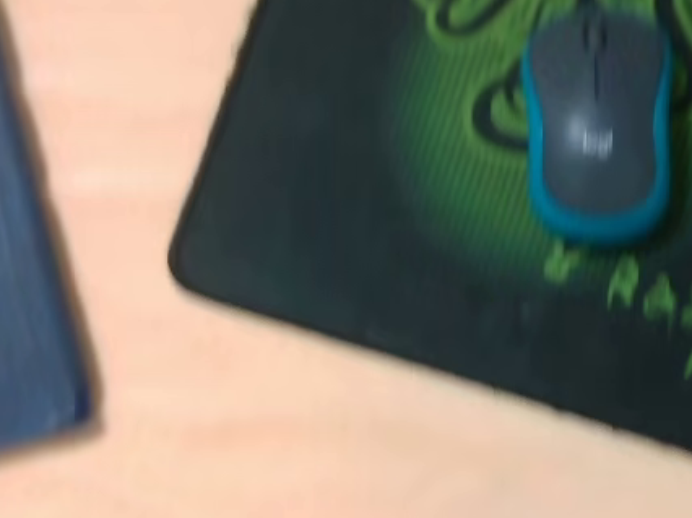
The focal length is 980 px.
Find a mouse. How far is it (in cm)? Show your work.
Location: (596, 67)
Endpoints: (528, 125), (670, 125)
Apparent size = 670 − 528 = 142 px
True size ≈ 5.4 cm
Depth = focal length × true size / apparent size = 980 × 5.4 / 142 = 37.3 cm
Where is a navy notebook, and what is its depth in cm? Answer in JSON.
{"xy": [30, 388], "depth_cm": 42.3}
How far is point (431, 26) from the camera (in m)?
0.417
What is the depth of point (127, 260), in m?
0.424
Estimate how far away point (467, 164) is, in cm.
41.0
